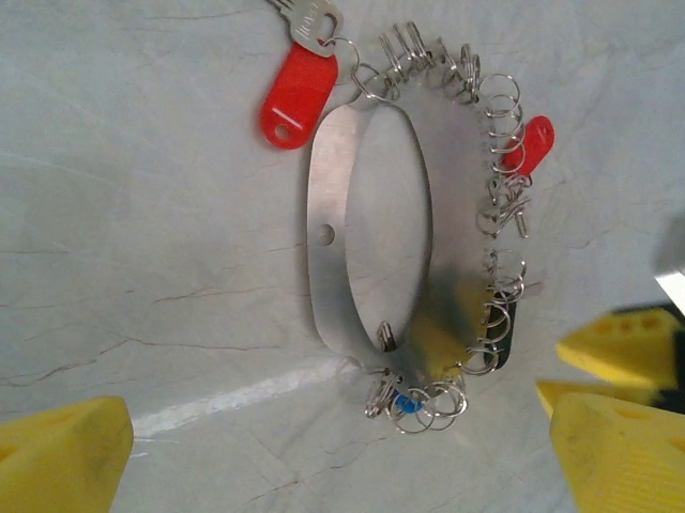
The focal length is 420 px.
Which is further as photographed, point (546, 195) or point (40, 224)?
point (546, 195)

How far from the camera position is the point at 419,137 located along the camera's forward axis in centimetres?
20.4

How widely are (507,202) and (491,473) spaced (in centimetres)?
17.4

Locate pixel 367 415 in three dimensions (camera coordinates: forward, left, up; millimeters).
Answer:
(210, -16, -79)

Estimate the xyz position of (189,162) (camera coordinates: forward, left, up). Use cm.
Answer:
(15.2, 5.3, 3.5)

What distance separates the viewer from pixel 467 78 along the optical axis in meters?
0.214

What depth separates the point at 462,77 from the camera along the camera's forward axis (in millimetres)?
213

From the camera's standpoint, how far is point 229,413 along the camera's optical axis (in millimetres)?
173

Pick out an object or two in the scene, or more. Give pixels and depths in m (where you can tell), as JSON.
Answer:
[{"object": "large red key tag", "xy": [300, 91], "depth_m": 0.166}, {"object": "small red key", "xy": [530, 144], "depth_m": 0.243}, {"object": "black key", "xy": [503, 331], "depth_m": 0.249}, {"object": "keyring", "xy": [321, 224]}]

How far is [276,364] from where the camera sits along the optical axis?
0.181 m

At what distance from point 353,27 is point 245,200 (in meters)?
0.088

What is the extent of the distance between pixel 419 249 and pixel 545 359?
14.3cm

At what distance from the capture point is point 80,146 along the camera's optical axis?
135 mm

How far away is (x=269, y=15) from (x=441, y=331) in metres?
0.170

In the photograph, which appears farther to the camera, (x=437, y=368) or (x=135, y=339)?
(x=437, y=368)

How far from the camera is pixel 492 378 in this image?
0.845 feet

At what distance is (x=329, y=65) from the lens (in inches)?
6.76

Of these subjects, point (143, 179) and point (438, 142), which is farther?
point (438, 142)
